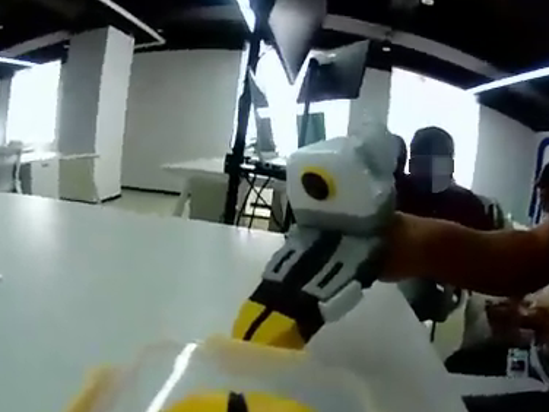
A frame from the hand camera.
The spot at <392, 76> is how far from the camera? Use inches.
Approx. 180.0 in
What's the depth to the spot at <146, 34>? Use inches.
Approx. 163.7 in
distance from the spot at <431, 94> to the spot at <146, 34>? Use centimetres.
Approx. 477.3 cm
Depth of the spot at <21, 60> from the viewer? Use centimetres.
Approx. 387.3 cm
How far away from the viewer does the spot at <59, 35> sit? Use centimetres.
Approx. 348.1 cm
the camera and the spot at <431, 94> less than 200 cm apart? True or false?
False
